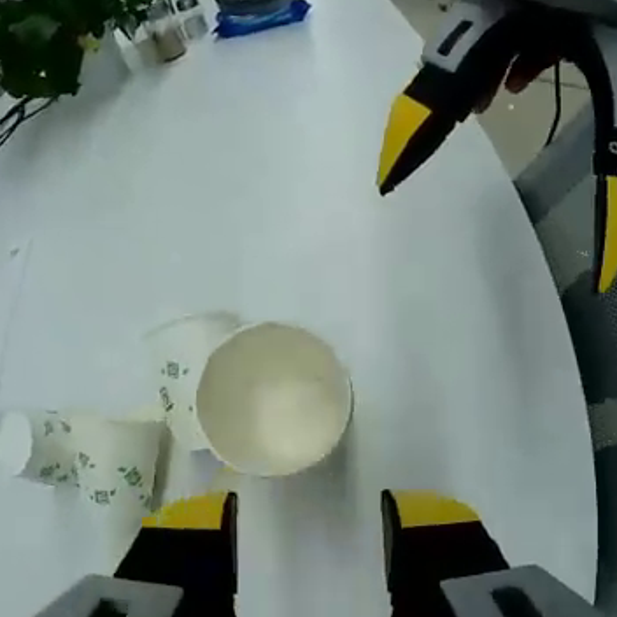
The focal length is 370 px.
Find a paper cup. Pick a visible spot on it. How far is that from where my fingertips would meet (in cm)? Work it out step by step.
Where the fingertips would meet: pixel (298, 464), depth ≈ 12.4 cm
Paper cup: pixel (181, 346), depth ≈ 22.6 cm
Forward = object depth - fingertip depth = 22.6 - 12.4 = 10.2 cm
Right of the fingertips ≈ -7.6 cm
Down from the fingertips ≈ -3.5 cm
Straight-line distance = sqrt(forward^2 + right^2 + down^2) = sqrt(10.2^2 + (-7.6)^2 + (-3.5)^2) = 13.2 cm
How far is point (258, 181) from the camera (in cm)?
35.6
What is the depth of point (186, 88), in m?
0.46
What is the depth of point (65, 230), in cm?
38.0
